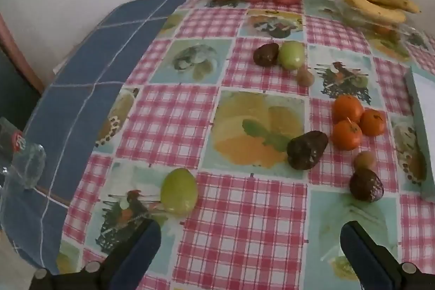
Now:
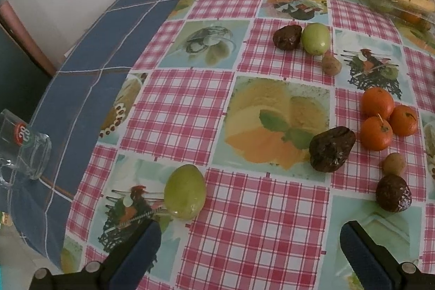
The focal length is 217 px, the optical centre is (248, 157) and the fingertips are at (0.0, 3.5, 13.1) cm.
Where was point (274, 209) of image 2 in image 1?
[259, 204]
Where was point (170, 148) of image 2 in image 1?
[163, 155]
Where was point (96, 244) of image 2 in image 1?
[94, 245]
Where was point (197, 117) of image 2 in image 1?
[186, 127]
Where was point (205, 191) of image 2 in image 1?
[197, 192]
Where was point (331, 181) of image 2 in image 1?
[308, 178]
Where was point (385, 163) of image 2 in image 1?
[357, 160]
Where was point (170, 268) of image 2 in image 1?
[167, 263]
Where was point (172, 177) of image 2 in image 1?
[167, 180]
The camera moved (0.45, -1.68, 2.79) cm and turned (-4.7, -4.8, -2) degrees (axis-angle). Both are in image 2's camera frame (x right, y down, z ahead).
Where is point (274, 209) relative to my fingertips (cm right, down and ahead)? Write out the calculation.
Same point in image 1: (259, 204)
Lens distortion: small
Corrected for the turn = (259, 204) rotated by (4.7, 4.8, 2) degrees = (276, 187)
Shift in y = 187 - 209 = -22 px
Pixels from centre = 187 - 157 = 30 px
Depth = (focal length · move down - pixels from centre · move ahead) / shift = (217 · (-1.68) - 30 · 2.79) / (-22) = (-364.56 - 83.7) / (-22) = -448.26 / (-22) = 20.4 cm
Right of the camera = (x - centre x) · depth / focal length = (274 - 248) · 20.4 / 217 = 2.4 cm
Down from the camera = (y - centre y) · depth / focal length = (209 - 157) · 20.4 / 217 = 4.9 cm
Offset = (right, down, depth) - fingertips = (2.4, 4.9, 20.4) - (0.0, 3.5, 13.1) = (2.4, 1.4, 7.3) cm
Would closing now pinch that exact spot? no
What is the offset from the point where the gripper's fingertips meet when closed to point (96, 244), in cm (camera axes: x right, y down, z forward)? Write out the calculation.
Same point in image 1: (94, 245)
Lens distortion: large, but it mostly cancels out here
Corrected for the turn = (94, 245) rotated by (4.7, 4.8, 2) degrees = (121, 216)
Shift in y = 216 - 244 = -28 px
Pixels from centre = 216 - 157 = 59 px
Depth = (focal length · move down - pixels from centre · move ahead) / shift = (217 · (-1.68) - 59 · 2.79) / (-28) = (-364.56 - 164.61) / (-28) = -529.17 / (-28) = 18.9 cm
Right of the camera ≈ -17.4 cm
Down from the camera ≈ 10.0 cm
Offset = (right, down, depth) - fingertips = (-17.4, 10.0, 18.9) - (0.0, 3.5, 13.1) = (-17.4, 6.5, 5.8) cm
Would closing now pinch that exact spot? no
